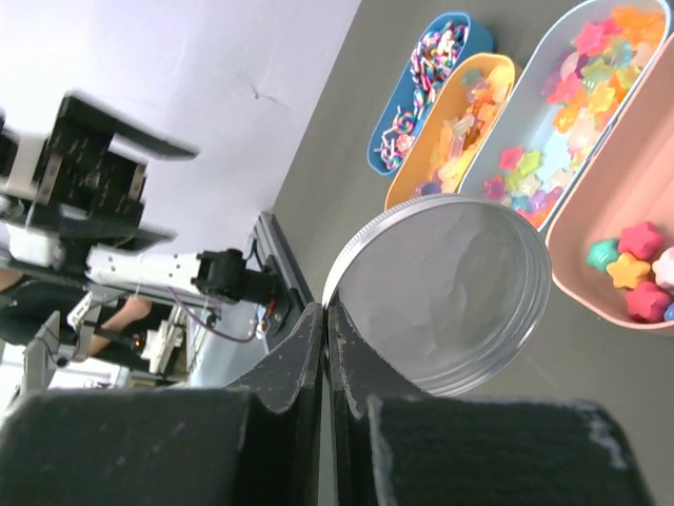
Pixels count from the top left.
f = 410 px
<question>Tell me the distance between the camera and the point at x=369, y=202.</question>
<answer>588mm</answer>
<question>For this image, is the camera closer to the point at x=394, y=119 or not, when compared with the silver lid at x=442, y=296?</question>
<answer>no</answer>
<question>Which is nearer in depth, the point at x=228, y=168 or the point at x=96, y=83?</question>
<answer>the point at x=96, y=83</answer>
<question>What's the distance to the point at x=530, y=267 from the camera position?</question>
<answer>164mm</answer>
<question>How far does the point at x=63, y=70 lie from the point of view of this shot?</question>
<answer>800mm</answer>
<question>So how far away from us is the point at x=222, y=82 in this picture?</question>
<answer>894mm</answer>
